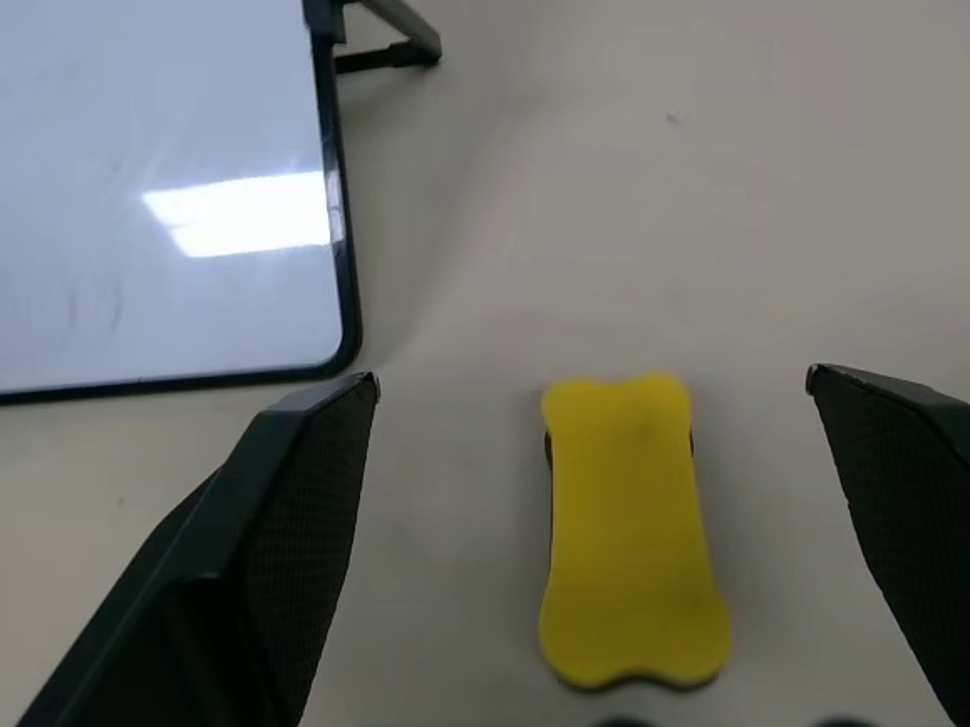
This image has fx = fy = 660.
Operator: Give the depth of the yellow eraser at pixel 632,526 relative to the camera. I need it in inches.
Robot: The depth is 5.7 in.
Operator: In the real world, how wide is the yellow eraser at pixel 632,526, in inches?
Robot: 1.3 in
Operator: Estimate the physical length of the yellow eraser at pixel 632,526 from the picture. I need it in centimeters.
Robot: About 6.6 cm, I think.
